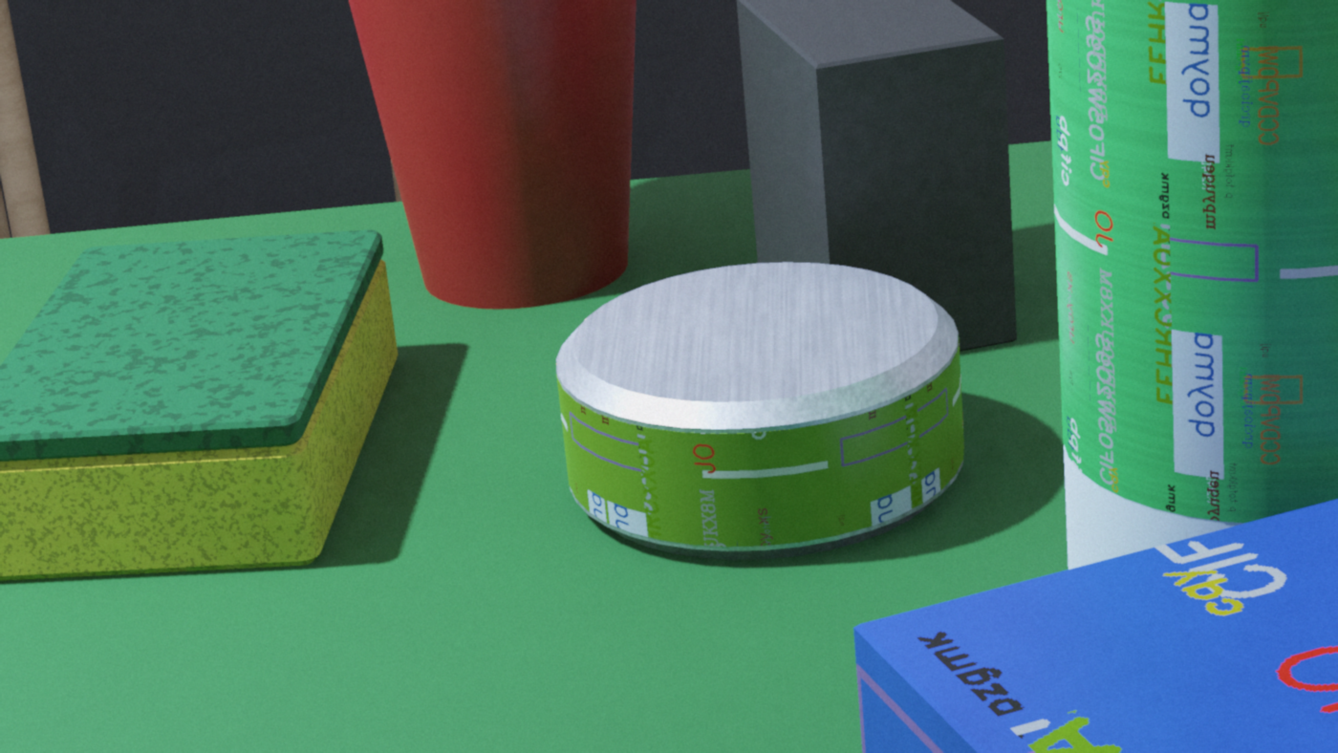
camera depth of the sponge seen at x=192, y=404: 58.8cm
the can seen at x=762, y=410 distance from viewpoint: 56.0cm
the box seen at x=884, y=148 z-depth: 64.1cm
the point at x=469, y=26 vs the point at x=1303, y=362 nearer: the point at x=1303, y=362
